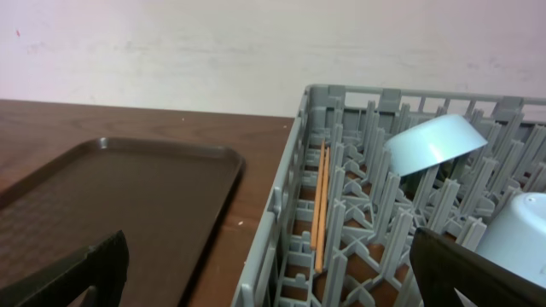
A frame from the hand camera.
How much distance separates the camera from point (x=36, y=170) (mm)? 413
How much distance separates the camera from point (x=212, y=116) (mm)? 624
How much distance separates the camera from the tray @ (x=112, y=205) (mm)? 365
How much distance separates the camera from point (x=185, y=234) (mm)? 323
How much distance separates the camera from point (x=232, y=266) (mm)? 286
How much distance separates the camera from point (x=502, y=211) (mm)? 225
